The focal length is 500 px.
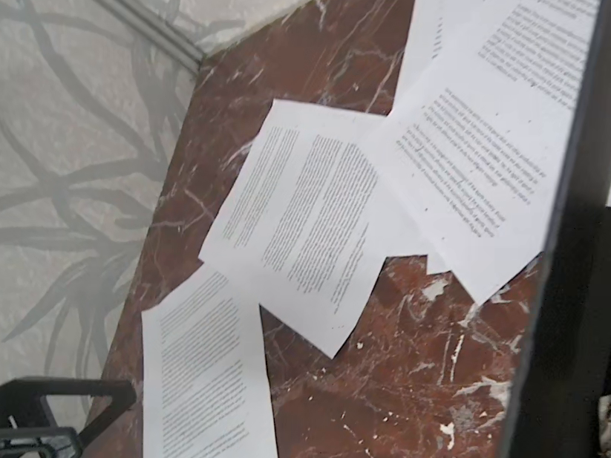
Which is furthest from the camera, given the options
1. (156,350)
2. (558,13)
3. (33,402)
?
(156,350)

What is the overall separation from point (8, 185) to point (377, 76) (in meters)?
0.554

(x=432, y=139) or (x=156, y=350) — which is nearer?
(x=432, y=139)

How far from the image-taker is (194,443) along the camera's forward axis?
20.37 inches

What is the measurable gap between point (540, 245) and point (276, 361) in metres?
0.261

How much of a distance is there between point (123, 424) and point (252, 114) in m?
0.408

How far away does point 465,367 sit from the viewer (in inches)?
12.82

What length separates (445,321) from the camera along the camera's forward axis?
0.353 m

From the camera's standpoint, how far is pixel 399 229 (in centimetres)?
42.2

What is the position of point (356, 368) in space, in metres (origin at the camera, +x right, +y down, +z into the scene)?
(0.042, 0.107, 0.397)

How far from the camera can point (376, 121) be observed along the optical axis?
499 mm

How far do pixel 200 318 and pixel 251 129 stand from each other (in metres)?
0.238

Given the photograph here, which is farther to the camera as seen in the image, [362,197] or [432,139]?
[362,197]

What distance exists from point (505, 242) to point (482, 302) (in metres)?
0.042

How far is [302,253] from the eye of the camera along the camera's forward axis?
1.658ft

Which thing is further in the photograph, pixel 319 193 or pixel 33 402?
pixel 319 193

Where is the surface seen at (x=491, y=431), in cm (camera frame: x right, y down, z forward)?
(11.8, 12.0, 29.5)

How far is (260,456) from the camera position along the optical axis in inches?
17.17

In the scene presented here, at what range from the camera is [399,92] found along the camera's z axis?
0.492 metres

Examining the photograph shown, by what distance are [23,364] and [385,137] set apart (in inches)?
24.44

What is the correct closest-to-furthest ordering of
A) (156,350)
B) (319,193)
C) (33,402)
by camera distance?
1. (33,402)
2. (319,193)
3. (156,350)

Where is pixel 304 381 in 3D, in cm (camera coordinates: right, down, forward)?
(0.0, 12.7, 43.5)

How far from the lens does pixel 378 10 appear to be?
0.573m
